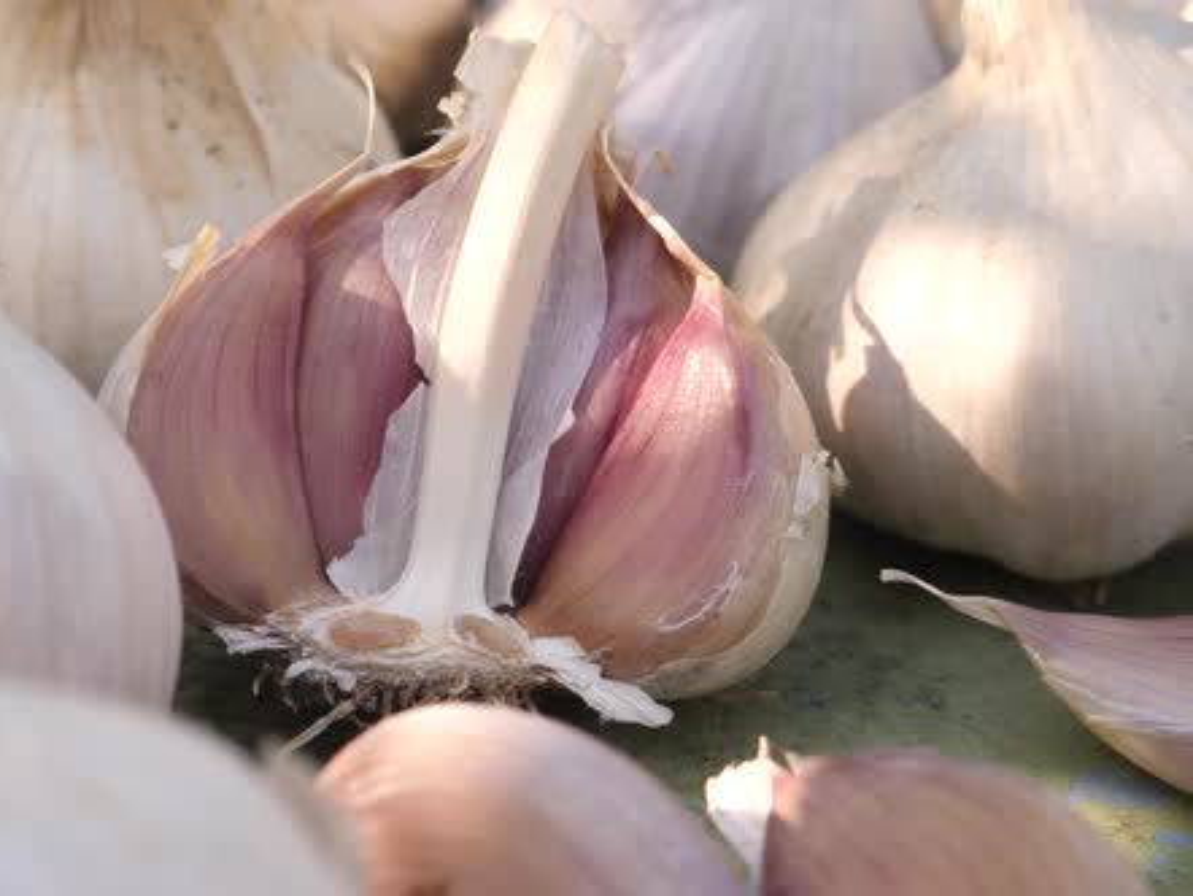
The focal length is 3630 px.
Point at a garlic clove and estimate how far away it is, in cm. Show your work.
Location: (692, 506)
Edge pixels: (659, 689), (724, 290)
Span in pixels = sqrt((724 - 659)^2 + (689 - 290)^2) = 404 px
Actual span: about 3.0 cm
Depth = focal length * actual span / span in pixels = 3630 * 3.0 / 404 = 27.0 cm
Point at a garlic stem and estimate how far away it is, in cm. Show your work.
Location: (500, 317)
Edge pixels: (425, 624), (570, 14)
Span in pixels = sqrt((570 - 425)^2 + (624 - 14)^2) = 627 px
Actual span: about 4.7 cm
Depth = focal length * actual span / span in pixels = 3630 * 4.7 / 627 = 27.2 cm
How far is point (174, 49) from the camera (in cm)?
29.7
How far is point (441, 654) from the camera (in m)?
0.260
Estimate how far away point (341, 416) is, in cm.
27.2
